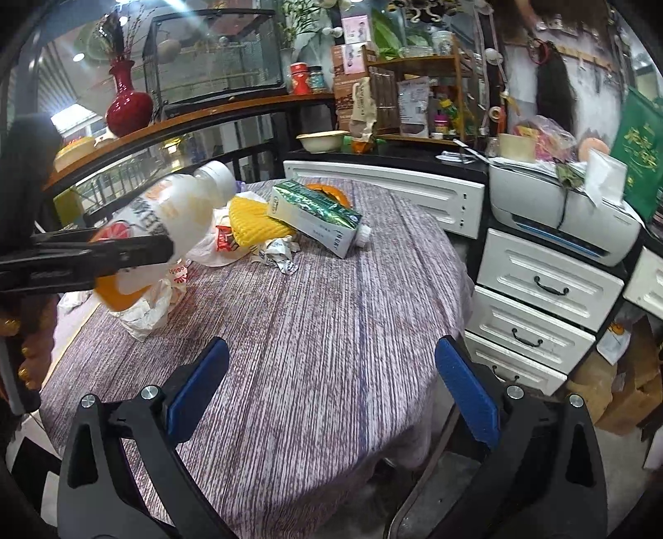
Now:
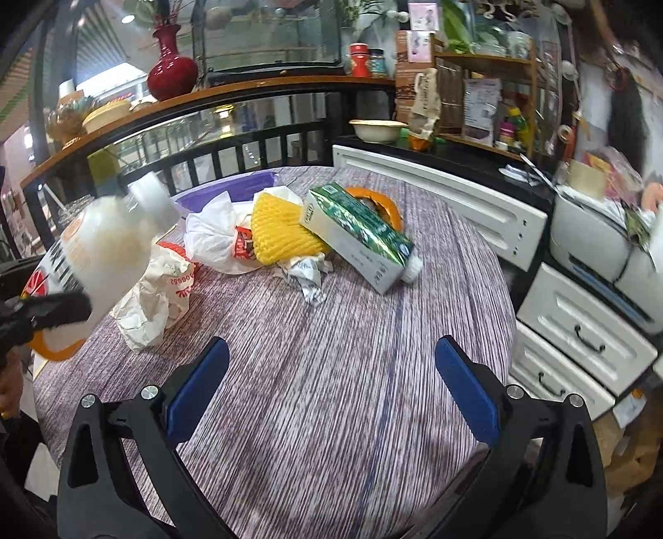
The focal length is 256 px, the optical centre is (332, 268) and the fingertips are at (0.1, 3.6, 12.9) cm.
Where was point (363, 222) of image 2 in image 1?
[319, 203]
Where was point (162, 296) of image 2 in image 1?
[164, 280]
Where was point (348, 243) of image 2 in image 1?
[309, 221]
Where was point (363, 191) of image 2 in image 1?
[316, 186]
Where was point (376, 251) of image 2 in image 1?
[331, 222]
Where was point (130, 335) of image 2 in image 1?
[134, 326]
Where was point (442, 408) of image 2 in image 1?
[408, 323]
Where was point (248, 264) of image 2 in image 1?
[230, 256]
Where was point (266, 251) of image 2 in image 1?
[245, 235]
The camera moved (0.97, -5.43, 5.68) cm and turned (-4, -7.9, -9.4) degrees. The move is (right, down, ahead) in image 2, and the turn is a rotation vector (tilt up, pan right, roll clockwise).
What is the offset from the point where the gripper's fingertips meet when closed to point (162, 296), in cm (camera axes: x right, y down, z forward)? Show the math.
Same point in image 1: (164, 280)
Lens distortion: too large to triangulate
Depth ≈ 18.9 cm
Right of the camera ≈ -15.1 cm
Down from the camera ≈ 2.5 cm
From the fingertips = (right, down, depth) - fingertips = (-15.1, 2.5, 18.9) - (0.1, 3.6, 12.9) = (-15.2, -1.1, 6.0) cm
Between the fingers? no
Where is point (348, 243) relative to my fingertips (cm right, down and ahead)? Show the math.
Same point in image 1: (309, 221)
Lens distortion: small
With the camera's turn undone = (309, 221) rotated by (4, 7.9, 9.4) degrees = (354, 202)
Parallax in y = 202 - 243 = -41 px
Pixels from centre = 202 - 268 = -66 px
Depth = (focal length * move down - pixels from centre * move ahead) / parallax = (256 * (-5.43) - (-66) * 5.68) / (-41) = (-1390.08 - (-374.88)) / (-41) = -1015.2 / (-41) = 24.8 cm
Right of the camera = (x - centre x) * depth / focal length = (348 - 332) * 24.8 / 256 = 1.6 cm
Down from the camera = (y - centre y) * depth / focal length = (243 - 268) * 24.8 / 256 = -2.4 cm
From the fingertips = (right, down, depth) - fingertips = (1.6, -2.4, 24.8) - (0.1, 3.6, 12.9) = (1.5, -6.0, 11.9) cm
Between the fingers? no
